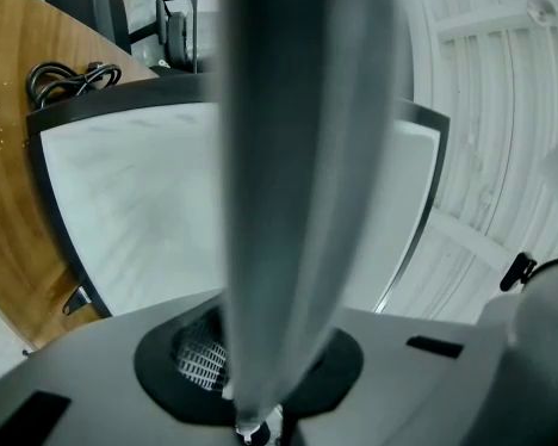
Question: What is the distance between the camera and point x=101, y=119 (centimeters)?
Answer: 8.1 cm

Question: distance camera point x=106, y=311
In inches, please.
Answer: 6.6 in

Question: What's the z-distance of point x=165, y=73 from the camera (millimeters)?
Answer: 596 mm

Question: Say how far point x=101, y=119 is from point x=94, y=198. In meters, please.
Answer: 0.109 m

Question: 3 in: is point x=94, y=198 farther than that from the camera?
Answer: Yes

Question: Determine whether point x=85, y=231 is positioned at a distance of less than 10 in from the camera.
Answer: Yes

